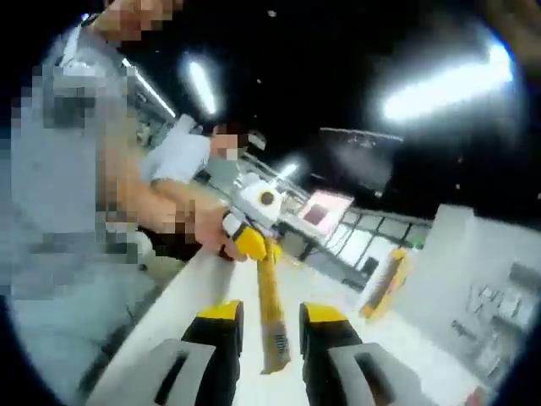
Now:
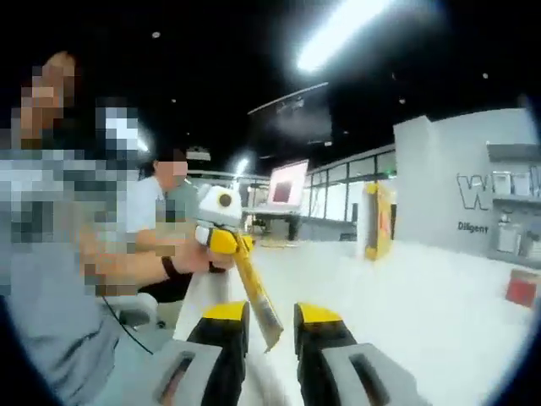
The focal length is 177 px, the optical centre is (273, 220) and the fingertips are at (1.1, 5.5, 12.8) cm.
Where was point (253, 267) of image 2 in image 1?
[276, 283]
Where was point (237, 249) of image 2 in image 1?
[265, 259]
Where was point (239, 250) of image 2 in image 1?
[267, 261]
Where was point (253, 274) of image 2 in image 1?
[275, 294]
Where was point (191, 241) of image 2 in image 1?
[214, 215]
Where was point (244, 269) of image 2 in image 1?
[267, 284]
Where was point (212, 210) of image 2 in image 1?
[249, 201]
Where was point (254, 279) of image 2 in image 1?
[276, 301]
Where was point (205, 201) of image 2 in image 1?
[247, 190]
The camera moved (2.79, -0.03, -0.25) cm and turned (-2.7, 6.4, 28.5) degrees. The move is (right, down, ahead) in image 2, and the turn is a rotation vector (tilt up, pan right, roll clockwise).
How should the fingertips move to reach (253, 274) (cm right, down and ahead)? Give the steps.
Match in image 1: (275, 294)
Lens distortion: too large to triangulate
Estimated depth ≈ 16.6 cm
Right of the camera ≈ -1.9 cm
Down from the camera ≈ 5.3 cm
From the fingertips = (right, down, depth) - fingertips = (-1.9, 5.3, 16.6) - (1.1, 5.5, 12.8) = (-3.0, -0.2, 3.8) cm
If I closed now, would that point be between the fingertips? no
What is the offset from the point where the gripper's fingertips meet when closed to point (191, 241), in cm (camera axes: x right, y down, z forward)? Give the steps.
Match in image 1: (214, 215)
Lens distortion: small
Corrected for the turn = (214, 215) rotated by (2.7, -6.4, -28.5) degrees = (195, 242)
Shift in x = 195 - 191 = 4 px, too small to triangulate
Estimated depth ≈ 30.7 cm
Right of the camera ≈ -15.4 cm
Down from the camera ≈ 4.0 cm
From the fingertips = (right, down, depth) - fingertips = (-15.4, 4.0, 30.7) - (1.1, 5.5, 12.8) = (-16.5, -1.5, 17.9) cm
If I closed now, would that point be between the fingertips? no
